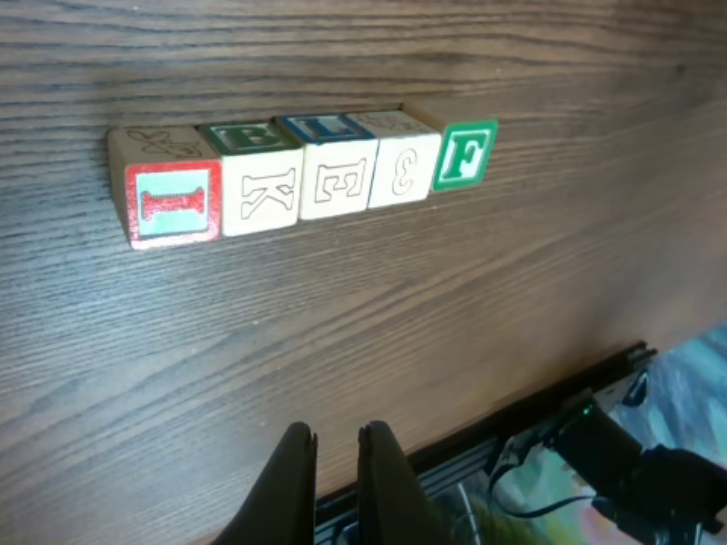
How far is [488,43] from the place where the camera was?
0.224 meters

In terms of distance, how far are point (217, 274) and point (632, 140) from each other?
0.933 ft

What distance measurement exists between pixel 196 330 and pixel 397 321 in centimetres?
13.0

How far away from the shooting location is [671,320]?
0.607 meters

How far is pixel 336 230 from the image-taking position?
0.238 metres

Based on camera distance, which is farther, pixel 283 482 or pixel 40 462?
pixel 40 462

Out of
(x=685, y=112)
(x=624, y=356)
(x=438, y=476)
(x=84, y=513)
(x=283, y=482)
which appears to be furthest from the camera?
(x=624, y=356)

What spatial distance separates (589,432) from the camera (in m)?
0.473

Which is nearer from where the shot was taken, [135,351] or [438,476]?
[135,351]

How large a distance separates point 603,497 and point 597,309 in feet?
0.537

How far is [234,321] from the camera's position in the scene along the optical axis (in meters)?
0.236

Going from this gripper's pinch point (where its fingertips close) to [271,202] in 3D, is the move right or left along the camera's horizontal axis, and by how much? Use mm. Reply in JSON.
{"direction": "left", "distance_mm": 25}

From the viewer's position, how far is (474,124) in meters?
0.205

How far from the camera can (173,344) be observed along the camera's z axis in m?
0.223

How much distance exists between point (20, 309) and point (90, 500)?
5.31 inches

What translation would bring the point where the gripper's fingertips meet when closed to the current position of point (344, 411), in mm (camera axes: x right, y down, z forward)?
(-6, 61, 241)

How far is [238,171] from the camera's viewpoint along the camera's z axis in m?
0.159

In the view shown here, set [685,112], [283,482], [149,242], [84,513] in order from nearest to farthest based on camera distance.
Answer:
[283,482] → [149,242] → [84,513] → [685,112]

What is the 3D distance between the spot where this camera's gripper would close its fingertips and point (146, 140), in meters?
0.116

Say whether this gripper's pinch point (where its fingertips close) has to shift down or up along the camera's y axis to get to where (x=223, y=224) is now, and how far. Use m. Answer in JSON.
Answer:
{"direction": "up", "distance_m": 0.050}

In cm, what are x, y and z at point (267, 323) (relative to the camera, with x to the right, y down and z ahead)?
(-4.9, 2.6, 24.9)

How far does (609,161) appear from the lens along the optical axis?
0.335m

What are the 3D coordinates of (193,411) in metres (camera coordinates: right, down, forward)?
(-0.091, 0.074, 0.255)

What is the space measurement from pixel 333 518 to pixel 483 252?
0.247 m

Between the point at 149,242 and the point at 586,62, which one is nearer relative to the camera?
the point at 149,242

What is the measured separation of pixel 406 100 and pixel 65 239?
149 millimetres

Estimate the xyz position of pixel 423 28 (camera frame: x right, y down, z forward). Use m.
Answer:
(0.024, -0.100, 0.202)
